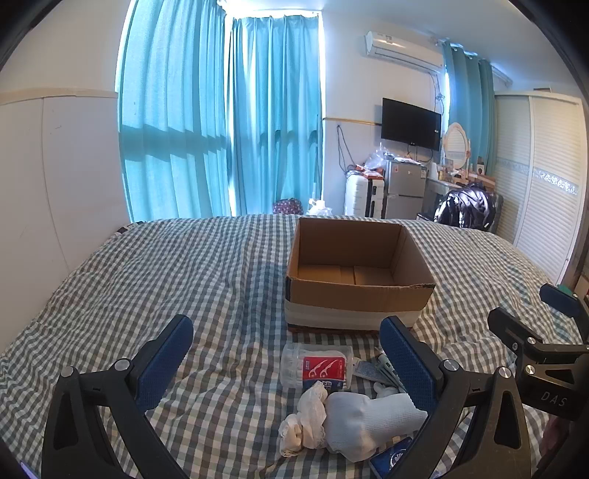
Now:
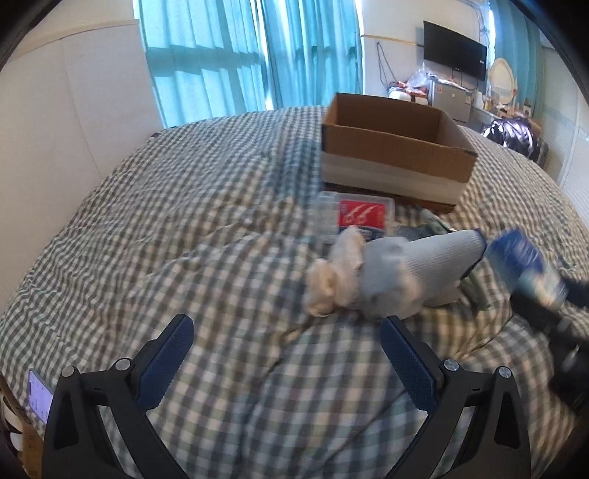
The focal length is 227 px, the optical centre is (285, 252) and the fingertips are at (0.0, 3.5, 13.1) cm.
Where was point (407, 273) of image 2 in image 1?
[366, 436]
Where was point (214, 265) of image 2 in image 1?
[195, 414]
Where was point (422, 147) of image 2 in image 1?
[382, 291]
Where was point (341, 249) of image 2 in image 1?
[308, 408]
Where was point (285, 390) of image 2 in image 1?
out of view
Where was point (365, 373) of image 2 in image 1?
out of view
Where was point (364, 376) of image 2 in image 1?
out of view
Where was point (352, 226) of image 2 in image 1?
[316, 384]
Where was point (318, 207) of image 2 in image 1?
[283, 358]
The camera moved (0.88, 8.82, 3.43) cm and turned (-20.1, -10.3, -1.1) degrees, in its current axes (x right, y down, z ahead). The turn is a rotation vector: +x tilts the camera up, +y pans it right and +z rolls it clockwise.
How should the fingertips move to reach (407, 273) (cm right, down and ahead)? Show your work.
Same point in image 1: (366, 436)
Lens distortion: too large to triangulate
Depth by eye ≈ 14.3 cm
Right of the camera ≈ 8.6 cm
Down from the camera ≈ 1.5 cm
From the fingertips = (right, down, depth) − fingertips = (8.6, 1.5, 14.3) − (0.0, 3.5, 13.1) = (8.6, -2.0, 1.2) cm
Between the fingers? no
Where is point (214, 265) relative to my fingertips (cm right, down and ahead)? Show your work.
Same point in image 1: (195, 414)
Lens distortion: too large to triangulate
Depth by eye ≈ 22.6 cm
Right of the camera ≈ -7.3 cm
Down from the camera ≈ 1.3 cm
From the fingertips = (right, down, depth) − fingertips = (-7.3, 1.3, 22.6) − (0.0, 3.5, 13.1) = (-7.3, -2.2, 9.5) cm
Between the fingers? no
